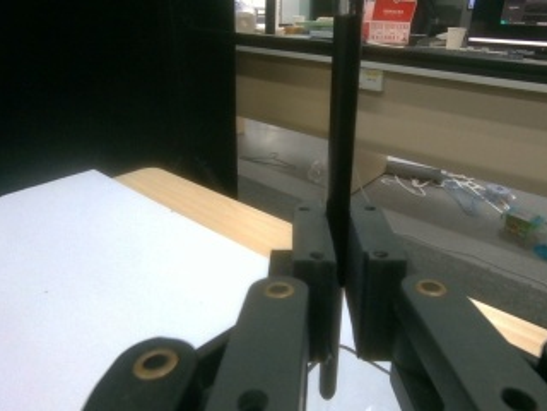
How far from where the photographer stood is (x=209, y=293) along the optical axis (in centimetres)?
33.3

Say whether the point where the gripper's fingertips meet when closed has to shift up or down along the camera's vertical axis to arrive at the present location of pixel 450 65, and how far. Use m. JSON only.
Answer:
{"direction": "up", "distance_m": 0.330}

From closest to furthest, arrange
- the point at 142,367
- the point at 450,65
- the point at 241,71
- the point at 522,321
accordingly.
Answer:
the point at 142,367 < the point at 522,321 < the point at 450,65 < the point at 241,71

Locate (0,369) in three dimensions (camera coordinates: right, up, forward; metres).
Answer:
(-0.187, -0.113, 0.268)

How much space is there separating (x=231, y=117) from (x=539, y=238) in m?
1.370

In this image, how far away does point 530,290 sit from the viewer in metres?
1.271

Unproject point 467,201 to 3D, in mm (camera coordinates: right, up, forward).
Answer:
(1005, 22, 1848)

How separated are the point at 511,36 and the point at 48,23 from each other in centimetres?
160.3

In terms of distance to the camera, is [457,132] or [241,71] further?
[241,71]

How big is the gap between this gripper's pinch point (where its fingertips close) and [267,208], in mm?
1687

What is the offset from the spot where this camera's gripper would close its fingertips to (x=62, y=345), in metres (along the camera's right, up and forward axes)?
(-0.173, -0.095, 0.174)

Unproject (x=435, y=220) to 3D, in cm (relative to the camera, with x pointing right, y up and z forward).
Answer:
(75.7, -6.8, 168.4)

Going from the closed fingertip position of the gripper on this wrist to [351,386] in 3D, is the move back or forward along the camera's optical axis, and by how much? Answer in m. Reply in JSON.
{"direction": "forward", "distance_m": 0.139}

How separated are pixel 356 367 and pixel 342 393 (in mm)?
24

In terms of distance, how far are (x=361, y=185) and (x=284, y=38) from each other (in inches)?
37.64

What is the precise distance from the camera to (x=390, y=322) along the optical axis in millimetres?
77

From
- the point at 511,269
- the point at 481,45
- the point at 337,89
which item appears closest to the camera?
the point at 337,89

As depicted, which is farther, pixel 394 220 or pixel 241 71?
pixel 241 71

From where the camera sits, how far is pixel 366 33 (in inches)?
63.37

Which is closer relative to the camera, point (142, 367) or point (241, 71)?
point (142, 367)

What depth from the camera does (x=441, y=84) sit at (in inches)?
49.95

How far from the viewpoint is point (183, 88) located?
122.1 cm

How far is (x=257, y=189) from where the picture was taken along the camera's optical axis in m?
1.968

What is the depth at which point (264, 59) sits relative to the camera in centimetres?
173.0

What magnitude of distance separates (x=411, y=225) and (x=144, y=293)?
1.507m

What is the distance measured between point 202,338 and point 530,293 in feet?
4.551

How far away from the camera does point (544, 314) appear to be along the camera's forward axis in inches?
46.25
